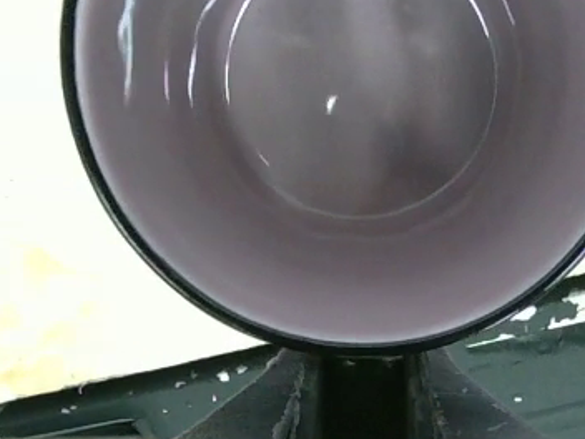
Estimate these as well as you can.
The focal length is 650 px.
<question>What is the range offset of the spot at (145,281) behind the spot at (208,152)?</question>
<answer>~83 mm.</answer>
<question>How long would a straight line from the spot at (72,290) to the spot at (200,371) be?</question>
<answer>~48 mm.</answer>
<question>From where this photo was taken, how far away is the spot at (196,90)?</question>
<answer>~126 mm.</answer>
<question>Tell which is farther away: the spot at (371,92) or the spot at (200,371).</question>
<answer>The spot at (200,371).</answer>
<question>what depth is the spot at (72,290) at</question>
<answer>~213 mm.</answer>
